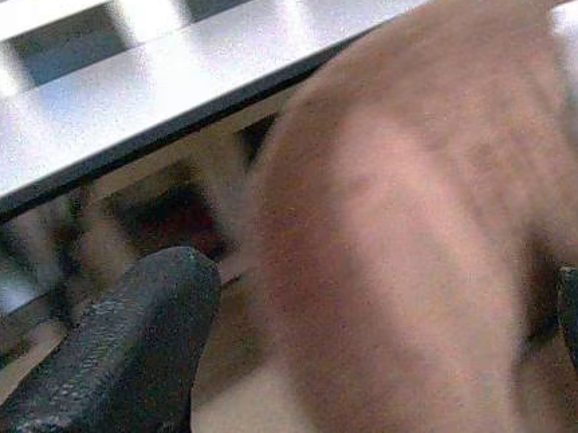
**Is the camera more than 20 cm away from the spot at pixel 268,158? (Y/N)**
Y.

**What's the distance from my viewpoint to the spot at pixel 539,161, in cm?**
It's roughly 57.1 cm from the lens.

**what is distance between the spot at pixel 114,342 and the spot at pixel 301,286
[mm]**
About 325 mm, straight-line.

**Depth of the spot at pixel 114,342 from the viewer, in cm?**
Its depth is about 7.0 cm.

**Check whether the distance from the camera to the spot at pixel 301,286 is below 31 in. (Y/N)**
Y.

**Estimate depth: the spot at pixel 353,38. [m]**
0.665 m or so.

